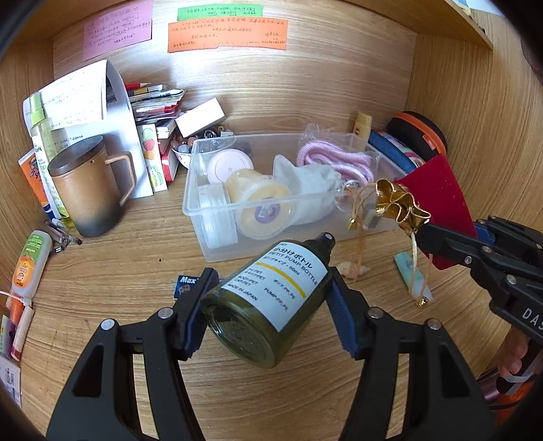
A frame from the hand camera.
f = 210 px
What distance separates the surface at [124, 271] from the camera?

Roughly 7.3 inches.

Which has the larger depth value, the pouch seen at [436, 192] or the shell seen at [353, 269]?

The shell.

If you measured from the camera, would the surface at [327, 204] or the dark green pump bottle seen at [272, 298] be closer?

The dark green pump bottle seen at [272, 298].

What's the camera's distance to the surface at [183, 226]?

Roughly 9.7 inches.

